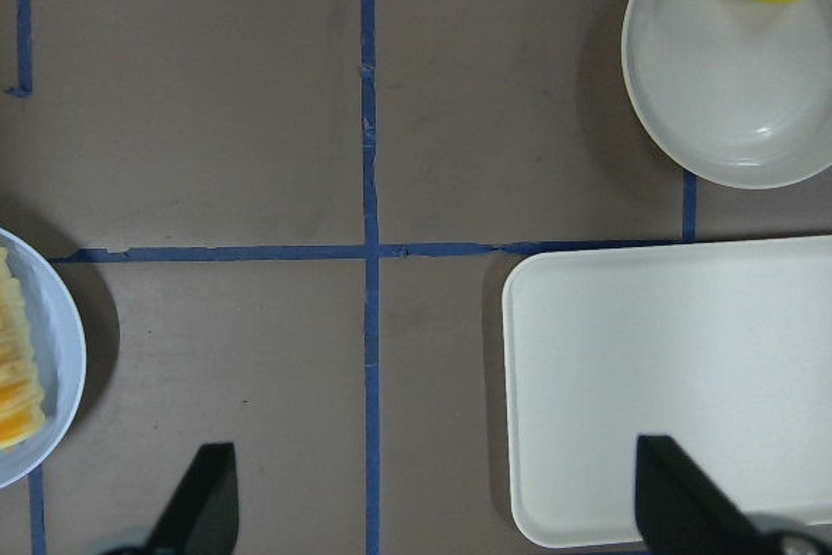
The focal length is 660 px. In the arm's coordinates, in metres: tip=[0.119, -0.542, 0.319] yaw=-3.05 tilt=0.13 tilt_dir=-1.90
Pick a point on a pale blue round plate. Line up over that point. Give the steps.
Pale blue round plate: pixel (58, 302)
Going straight down, the gripper lands at: (381, 305)
Error right in the image: about -0.225 m
Error up in the image: about 0.009 m
Image right, in the arm's axes = (cos(yaw), sin(yaw)) = (cos(-3.05), sin(-3.05)) = (-0.996, -0.091)
Image up, in the arm's axes = (-sin(yaw), cos(yaw)) = (0.091, -0.996)
Move = error right * image right + error up * image up = -0.225 * (-0.996, -0.091) + 0.009 * (0.091, -0.996) = (0.225, 0.012) m
Target = tip + move = (0.119, -0.542) + (0.225, 0.012) = (0.344, -0.530) m
Length of the move = sqrt(0.225^2 + 0.012^2) = 0.225 m
Lined up before the move (within 0.02 m)? 0.225 >= 0.02, so no
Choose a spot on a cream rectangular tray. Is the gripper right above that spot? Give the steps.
Cream rectangular tray: pixel (661, 384)
Going straight down, the gripper lands at: (381, 305)
Error right in the image: about 0.206 m
Error up in the image: about -0.064 m
Image right, in the arm's axes = (cos(yaw), sin(yaw)) = (cos(-3.05), sin(-3.05)) = (-0.996, -0.091)
Image up, in the arm's axes = (-sin(yaw), cos(yaw)) = (0.091, -0.996)
Move = error right * image right + error up * image up = 0.206 * (-0.996, -0.091) + (-0.064) * (0.091, -0.996) = (-0.211, 0.045) m
Target = tip + move = (0.119, -0.542) + (-0.211, 0.045) = (-0.092, -0.497) m
Length of the move = sqrt((-0.211)^2 + 0.045^2) = 0.216 m
Lined up (within 0.02 m)? 0.216 >= 0.02, so no
